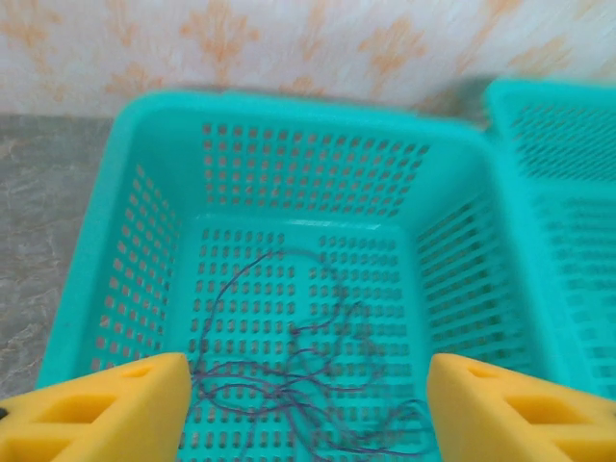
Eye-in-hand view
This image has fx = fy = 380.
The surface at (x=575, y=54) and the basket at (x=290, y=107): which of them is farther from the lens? The surface at (x=575, y=54).
